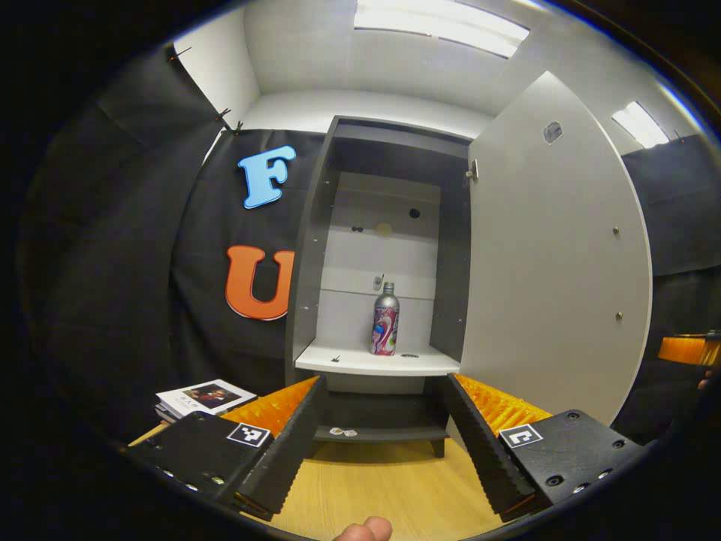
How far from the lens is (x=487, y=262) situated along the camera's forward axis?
38.3 centimetres

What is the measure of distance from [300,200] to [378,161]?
427mm

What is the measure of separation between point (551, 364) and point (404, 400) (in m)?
0.488

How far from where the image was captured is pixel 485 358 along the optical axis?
33.5 centimetres

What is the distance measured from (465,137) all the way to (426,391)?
807 millimetres

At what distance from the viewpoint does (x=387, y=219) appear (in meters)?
0.724

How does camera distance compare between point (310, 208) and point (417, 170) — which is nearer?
point (310, 208)

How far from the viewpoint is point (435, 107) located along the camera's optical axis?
1.144 m

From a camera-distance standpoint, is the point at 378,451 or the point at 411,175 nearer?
the point at 378,451

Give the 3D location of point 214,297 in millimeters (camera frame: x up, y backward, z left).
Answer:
(-109, -774, 550)

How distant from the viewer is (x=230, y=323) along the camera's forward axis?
767 mm

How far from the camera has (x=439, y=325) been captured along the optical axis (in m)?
0.599

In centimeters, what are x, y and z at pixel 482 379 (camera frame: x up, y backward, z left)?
(-20.9, -32.6, -19.7)

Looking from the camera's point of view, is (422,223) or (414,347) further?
(422,223)

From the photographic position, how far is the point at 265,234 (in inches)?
34.52

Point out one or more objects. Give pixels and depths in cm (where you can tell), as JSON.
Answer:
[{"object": "white shelf", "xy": [373, 360], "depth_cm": 46.5}, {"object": "wooden tabletop", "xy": [388, 488]}, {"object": "cabinet door", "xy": [553, 255], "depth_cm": 22.2}]

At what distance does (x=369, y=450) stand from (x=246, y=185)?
3.814ft

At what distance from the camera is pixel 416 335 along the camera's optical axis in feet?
2.199
